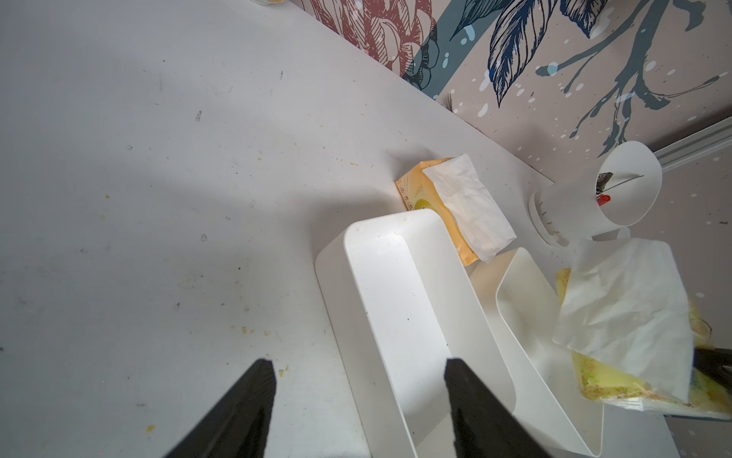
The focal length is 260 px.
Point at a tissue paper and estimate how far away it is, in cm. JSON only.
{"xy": [623, 313], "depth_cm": 22.8}
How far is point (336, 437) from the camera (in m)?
0.194
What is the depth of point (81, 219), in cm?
16.5
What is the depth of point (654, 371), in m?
0.206
